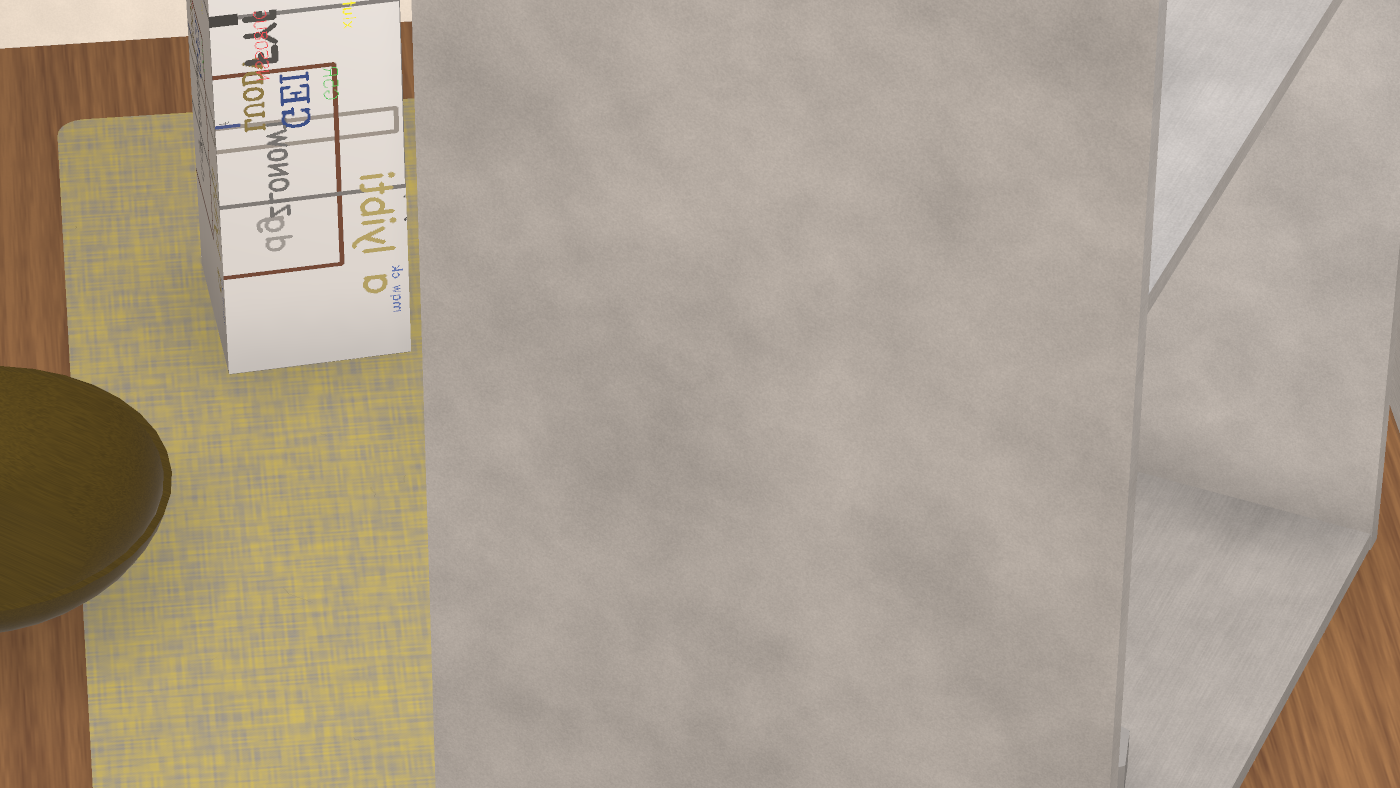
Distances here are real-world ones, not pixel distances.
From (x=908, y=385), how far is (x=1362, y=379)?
1.146ft

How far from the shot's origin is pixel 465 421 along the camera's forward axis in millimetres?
1901

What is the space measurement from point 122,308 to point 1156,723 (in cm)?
45.7

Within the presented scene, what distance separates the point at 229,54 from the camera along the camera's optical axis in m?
2.153

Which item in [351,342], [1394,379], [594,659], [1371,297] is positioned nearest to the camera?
[594,659]

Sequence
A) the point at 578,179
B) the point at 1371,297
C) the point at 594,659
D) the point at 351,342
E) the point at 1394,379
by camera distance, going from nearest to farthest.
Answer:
the point at 578,179
the point at 594,659
the point at 1371,297
the point at 351,342
the point at 1394,379

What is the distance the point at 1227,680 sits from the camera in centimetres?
209.2

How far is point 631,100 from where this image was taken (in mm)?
1795

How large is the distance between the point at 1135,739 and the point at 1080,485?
0.904 ft

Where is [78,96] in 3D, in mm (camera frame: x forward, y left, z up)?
(2392, 252, 121)

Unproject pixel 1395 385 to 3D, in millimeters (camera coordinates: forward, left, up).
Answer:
(3261, -384, 5)

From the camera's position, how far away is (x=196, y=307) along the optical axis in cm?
227.6

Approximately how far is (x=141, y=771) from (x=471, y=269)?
291 mm

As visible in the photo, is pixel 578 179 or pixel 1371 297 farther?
pixel 1371 297

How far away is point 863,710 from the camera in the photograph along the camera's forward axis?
1.902 metres

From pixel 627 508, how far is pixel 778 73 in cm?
19.0

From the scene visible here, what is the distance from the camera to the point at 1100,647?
1845 millimetres

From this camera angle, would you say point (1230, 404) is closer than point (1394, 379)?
Yes

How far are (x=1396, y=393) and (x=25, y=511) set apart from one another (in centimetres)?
125.7

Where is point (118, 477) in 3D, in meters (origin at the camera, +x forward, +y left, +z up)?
(2.166, 0.213, -0.031)

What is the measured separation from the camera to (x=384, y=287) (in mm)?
2232

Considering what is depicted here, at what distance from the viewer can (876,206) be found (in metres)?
1.780

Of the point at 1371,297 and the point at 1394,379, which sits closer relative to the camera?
the point at 1371,297
